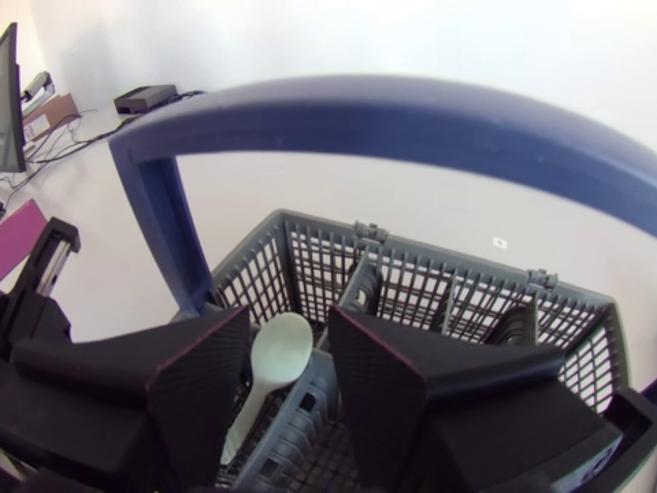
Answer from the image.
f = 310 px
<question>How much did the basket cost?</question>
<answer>The photo doesn't show what the basket cost, so I can't tell.</answer>
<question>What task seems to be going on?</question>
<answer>The gripper seems to be picking up a utensil from a basket or putting it in.</answer>
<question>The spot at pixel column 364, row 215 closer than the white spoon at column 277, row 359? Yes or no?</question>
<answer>no</answer>
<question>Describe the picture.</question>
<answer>A dark gripper reaches over a grey plastic basket with a blue handle, with a pale spoon between its jaws and a white surface behind.</answer>
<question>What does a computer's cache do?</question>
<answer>It keeps frequently used data close at hand so it can be accessed faster.</answer>
